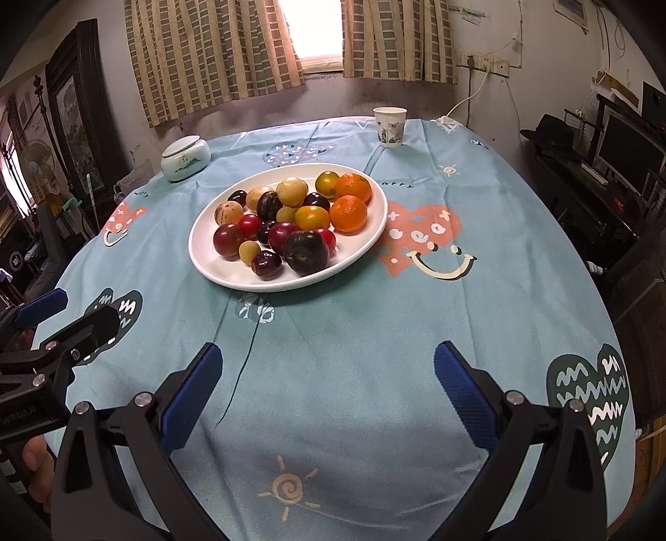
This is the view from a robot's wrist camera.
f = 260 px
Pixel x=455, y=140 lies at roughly 0.475 meters from the camera.
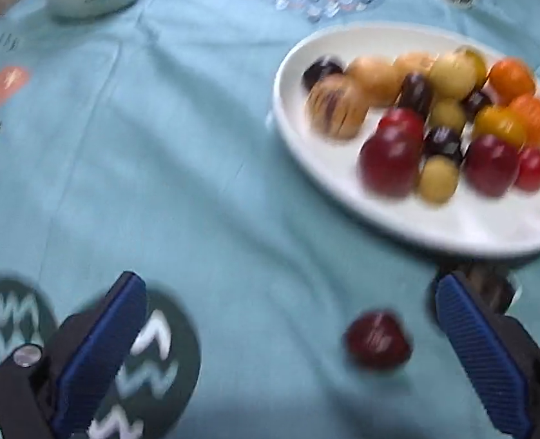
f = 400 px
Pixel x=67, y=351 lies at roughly 0.079 meters from the camera.
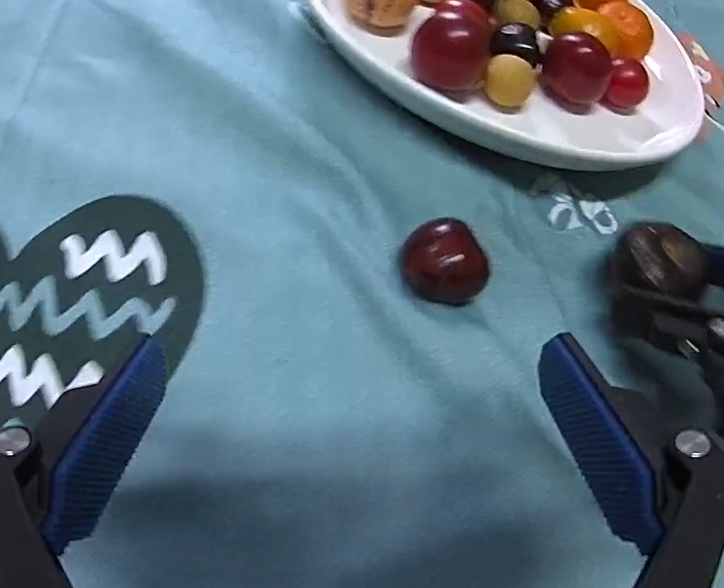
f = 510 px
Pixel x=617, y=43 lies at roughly 0.262 meters from the camera.
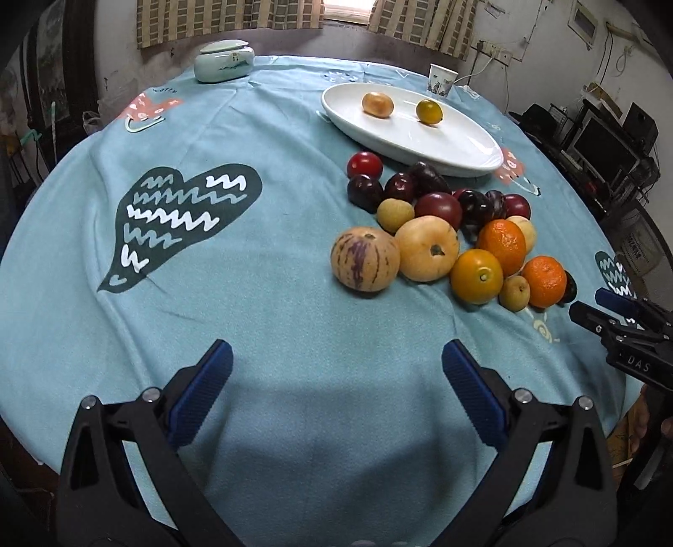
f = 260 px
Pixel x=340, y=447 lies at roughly 0.104 meters from the camera.
